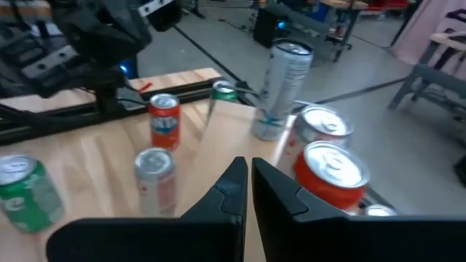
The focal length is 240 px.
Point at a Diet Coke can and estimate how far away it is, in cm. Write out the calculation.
Pixel: (154, 159)
Edges: (138, 182), (175, 181)
Size in pixels = √((175 − 138)² + (182 − 181)²) = 37 px
Actual size ≈ 5.5 cm
Distance from the camera = focal length × actual size / size in pixels = 240 × 5.5 / 37 = 35.7 cm
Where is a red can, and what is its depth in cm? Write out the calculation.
Pixel: (164, 106)
Edges: (151, 122), (179, 122)
Size in pixels = 179 − 151 = 28 px
Actual size ≈ 5.8 cm
Distance from the camera = focal length × actual size / size in pixels = 240 × 5.8 / 28 = 49.7 cm
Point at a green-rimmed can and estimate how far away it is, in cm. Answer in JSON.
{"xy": [223, 94], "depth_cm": 55.2}
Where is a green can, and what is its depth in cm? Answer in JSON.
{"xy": [31, 204], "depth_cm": 32.9}
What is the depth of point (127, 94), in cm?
62.9
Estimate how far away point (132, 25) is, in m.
0.217
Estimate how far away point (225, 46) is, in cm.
336.6
